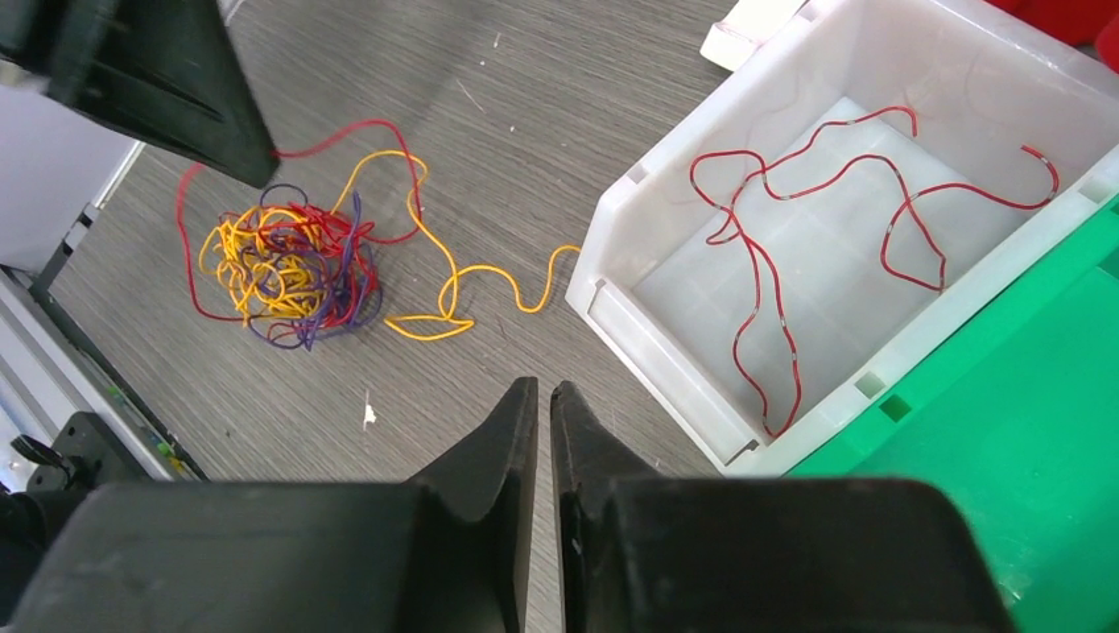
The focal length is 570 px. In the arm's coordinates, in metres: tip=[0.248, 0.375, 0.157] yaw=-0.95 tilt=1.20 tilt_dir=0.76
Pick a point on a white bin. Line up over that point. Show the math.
White bin: pixel (1004, 91)
Spot straight below the gripper: (640, 441)
Offset right in the image ~ 0.151 m
Offset up in the image ~ 0.113 m
Image right, in the arm's axes = (cos(yaw), sin(yaw)) = (cos(-0.95), sin(-0.95)) = (0.582, -0.813)
Image up, in the arm's axes = (-sin(yaw), cos(yaw)) = (0.813, 0.582)
Move = offset right * image right + offset up * image up = 0.151 * (0.582, -0.813) + 0.113 * (0.813, 0.582) = (0.180, -0.057) m
Goal = tip + move = (0.248, 0.375) + (0.180, -0.057) = (0.428, 0.318) m
Length of the move = sqrt(0.180**2 + (-0.057)**2) = 0.189 m
Lined up to begin with (within 0.02 m)? 0.189 >= 0.02, so no
